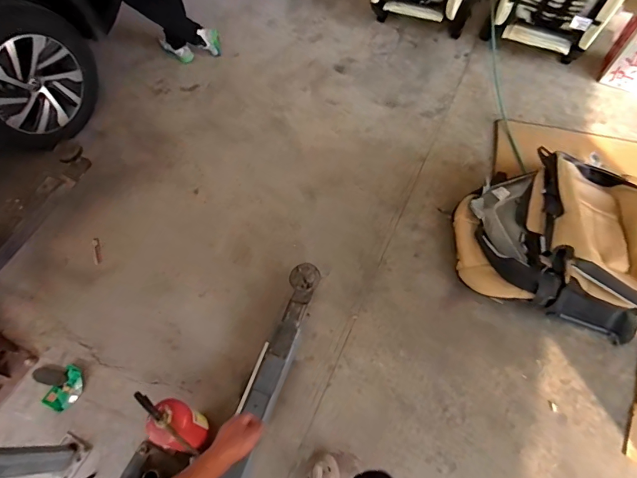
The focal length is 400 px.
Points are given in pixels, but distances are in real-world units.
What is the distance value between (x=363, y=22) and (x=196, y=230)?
5.553ft

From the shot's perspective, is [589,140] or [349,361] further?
[589,140]

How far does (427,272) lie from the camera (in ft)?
5.95

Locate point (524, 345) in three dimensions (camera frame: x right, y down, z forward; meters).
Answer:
(0.830, 0.429, 1.588)

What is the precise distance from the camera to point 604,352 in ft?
5.10

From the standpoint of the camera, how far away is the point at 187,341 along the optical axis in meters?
1.61

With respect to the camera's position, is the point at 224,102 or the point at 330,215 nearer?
the point at 330,215

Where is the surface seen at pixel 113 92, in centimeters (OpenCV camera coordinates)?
(-114.0, -81.2, 219.6)

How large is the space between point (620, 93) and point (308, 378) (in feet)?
7.24

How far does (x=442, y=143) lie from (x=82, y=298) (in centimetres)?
186.6

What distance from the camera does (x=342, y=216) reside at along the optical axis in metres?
1.92

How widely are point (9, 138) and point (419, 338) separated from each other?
2025 mm

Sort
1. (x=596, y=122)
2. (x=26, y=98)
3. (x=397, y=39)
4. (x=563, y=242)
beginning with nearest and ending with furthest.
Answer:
(x=563, y=242) → (x=26, y=98) → (x=596, y=122) → (x=397, y=39)

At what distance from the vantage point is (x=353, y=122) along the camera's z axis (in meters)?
2.19

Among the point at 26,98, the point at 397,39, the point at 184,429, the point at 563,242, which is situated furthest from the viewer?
the point at 397,39

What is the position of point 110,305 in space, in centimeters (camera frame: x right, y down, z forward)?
(-89.4, 28.5, 170.2)

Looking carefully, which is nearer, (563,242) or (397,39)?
(563,242)

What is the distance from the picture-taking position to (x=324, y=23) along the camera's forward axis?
2516 millimetres

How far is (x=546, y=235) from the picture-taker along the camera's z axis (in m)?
1.58

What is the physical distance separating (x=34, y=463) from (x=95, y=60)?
190.6 centimetres

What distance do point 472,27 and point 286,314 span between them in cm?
196.6

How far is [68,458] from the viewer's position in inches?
54.28

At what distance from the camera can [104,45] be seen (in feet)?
7.02
